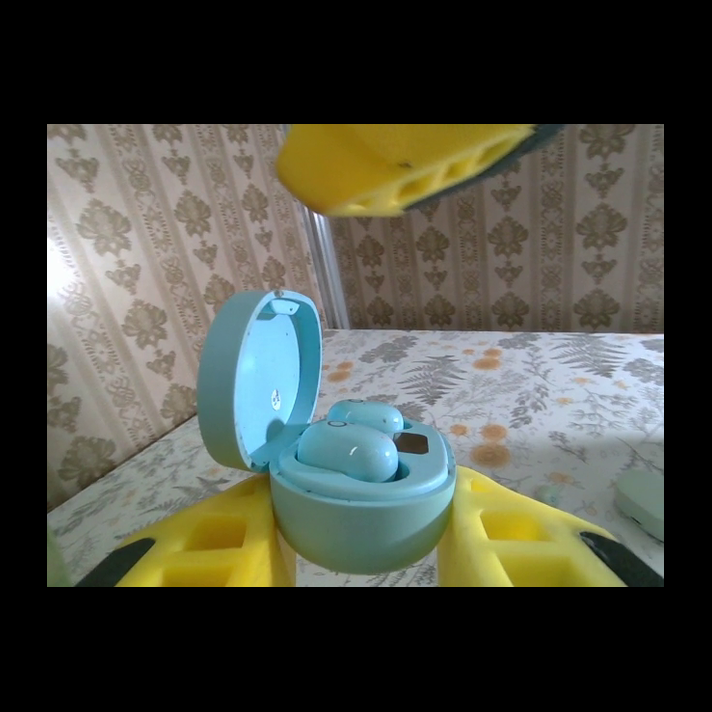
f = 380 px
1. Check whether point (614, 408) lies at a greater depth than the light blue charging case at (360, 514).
Yes
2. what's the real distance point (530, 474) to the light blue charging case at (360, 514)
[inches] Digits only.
13.6
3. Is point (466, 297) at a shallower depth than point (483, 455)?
No
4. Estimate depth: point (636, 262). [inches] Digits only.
23.0
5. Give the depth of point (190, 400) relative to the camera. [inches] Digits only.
24.0
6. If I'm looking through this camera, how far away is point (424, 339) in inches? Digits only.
28.2
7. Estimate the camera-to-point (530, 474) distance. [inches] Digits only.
14.0
